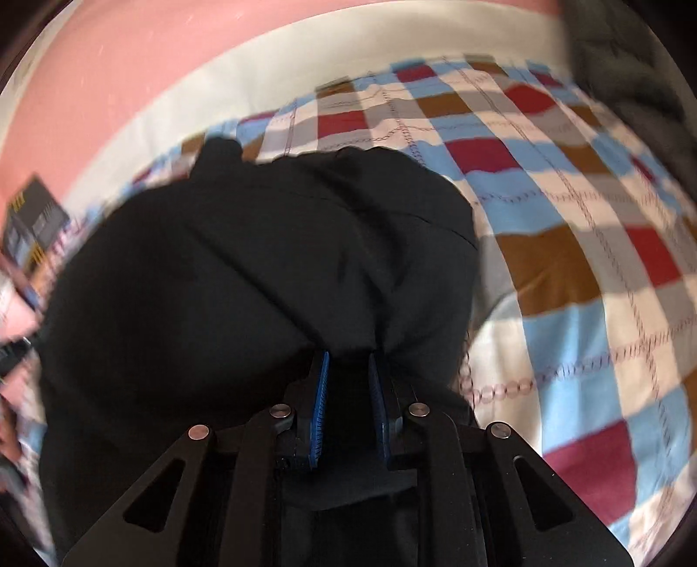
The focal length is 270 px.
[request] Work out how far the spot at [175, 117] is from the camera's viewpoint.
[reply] Approximately 0.396 m
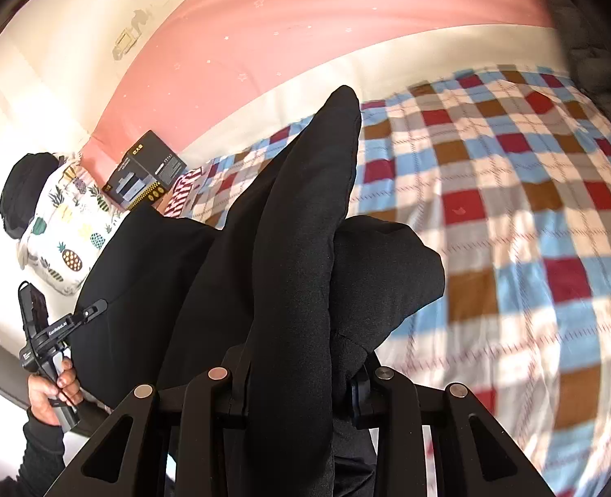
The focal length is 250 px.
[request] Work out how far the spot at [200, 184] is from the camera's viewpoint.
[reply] Approximately 0.847 m
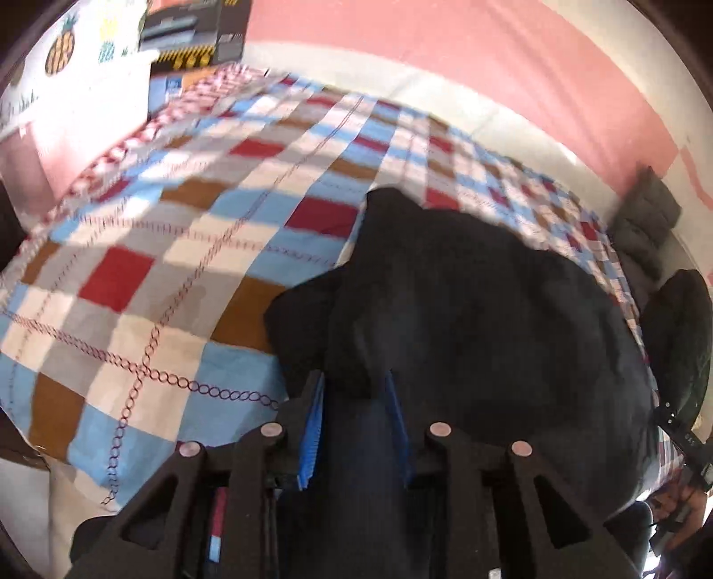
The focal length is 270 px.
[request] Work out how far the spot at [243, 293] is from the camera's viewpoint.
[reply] Approximately 0.220 m
